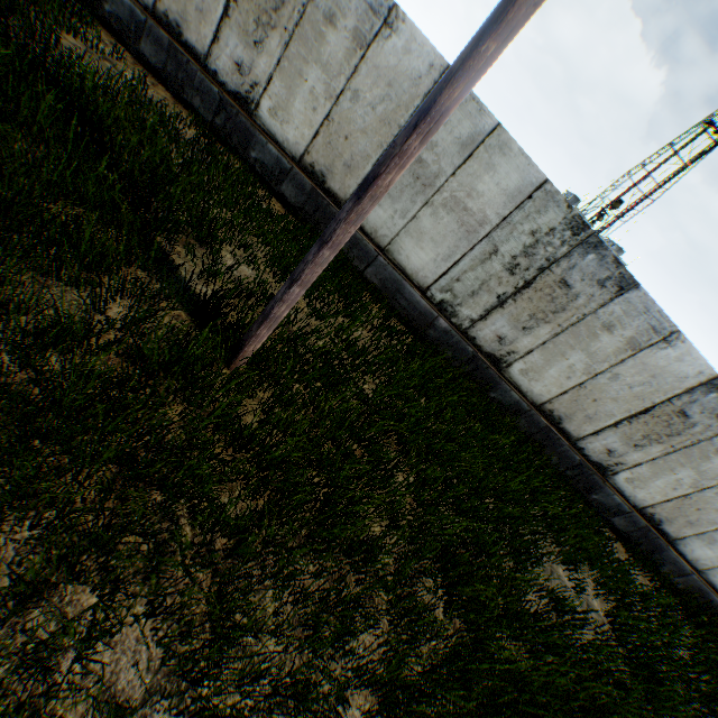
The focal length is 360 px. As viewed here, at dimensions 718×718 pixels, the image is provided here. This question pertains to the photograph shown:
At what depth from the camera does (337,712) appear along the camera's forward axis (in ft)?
9.85

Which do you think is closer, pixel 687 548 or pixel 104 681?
pixel 104 681

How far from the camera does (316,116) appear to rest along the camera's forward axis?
669cm

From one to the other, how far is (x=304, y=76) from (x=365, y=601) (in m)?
8.05

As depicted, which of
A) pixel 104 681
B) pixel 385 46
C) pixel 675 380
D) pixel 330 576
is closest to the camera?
pixel 104 681

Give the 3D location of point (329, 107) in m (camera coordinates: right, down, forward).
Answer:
(-0.54, -4.60, 6.56)

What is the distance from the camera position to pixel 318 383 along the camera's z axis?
17.2 ft

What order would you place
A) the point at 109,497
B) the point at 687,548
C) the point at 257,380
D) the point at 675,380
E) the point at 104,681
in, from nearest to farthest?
the point at 104,681
the point at 109,497
the point at 257,380
the point at 675,380
the point at 687,548

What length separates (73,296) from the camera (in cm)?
362

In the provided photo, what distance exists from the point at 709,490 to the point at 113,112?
12.9m

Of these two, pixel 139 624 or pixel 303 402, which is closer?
pixel 139 624

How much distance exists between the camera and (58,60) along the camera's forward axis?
16.9 ft

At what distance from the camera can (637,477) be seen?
8203mm

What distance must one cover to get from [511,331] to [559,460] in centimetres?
357

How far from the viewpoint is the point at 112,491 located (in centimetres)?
278

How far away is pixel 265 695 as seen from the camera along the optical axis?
256 cm

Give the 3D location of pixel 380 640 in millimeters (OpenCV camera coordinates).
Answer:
(222, 2856, 3648)

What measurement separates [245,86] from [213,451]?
6979mm

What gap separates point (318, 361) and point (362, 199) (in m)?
2.85

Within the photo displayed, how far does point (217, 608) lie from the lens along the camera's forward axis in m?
2.63

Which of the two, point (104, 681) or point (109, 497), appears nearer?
point (104, 681)

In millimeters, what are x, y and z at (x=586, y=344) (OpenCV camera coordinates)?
(4536, -280, 7168)

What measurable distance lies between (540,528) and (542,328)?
12.9 ft
